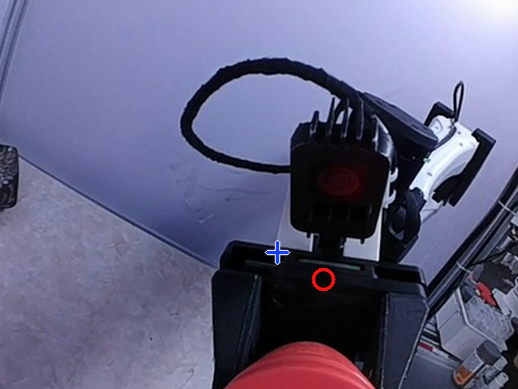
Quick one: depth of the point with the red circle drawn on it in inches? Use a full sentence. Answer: The estimated depth of the point with the red circle drawn on it from the camera is 7.0 inches.
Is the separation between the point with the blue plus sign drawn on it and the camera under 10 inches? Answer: yep
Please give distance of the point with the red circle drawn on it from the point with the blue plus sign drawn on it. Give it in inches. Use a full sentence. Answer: Measured in 3D, the distance from the point with the red circle drawn on it to the point with the blue plus sign drawn on it is 1.2 inches.
